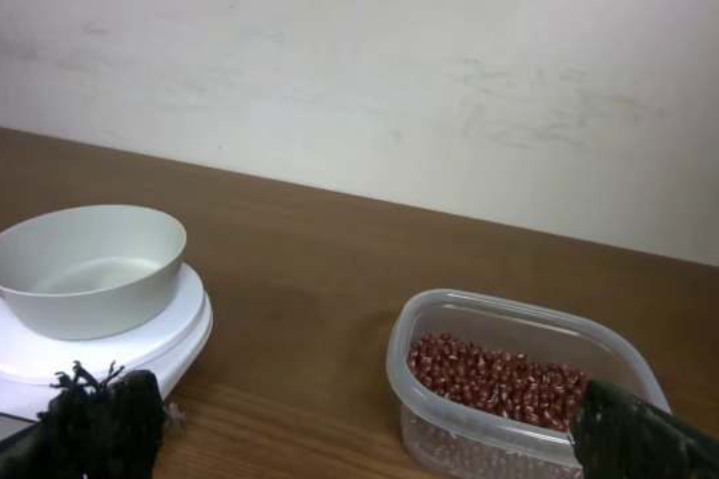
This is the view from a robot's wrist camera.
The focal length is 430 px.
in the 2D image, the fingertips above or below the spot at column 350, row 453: Above.
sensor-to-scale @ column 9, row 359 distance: 262 mm.
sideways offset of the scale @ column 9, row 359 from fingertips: Left 224 mm.
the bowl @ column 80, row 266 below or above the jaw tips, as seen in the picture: Above.
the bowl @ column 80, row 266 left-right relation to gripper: Left.
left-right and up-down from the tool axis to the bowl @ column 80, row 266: Left 231 mm, down 87 mm.
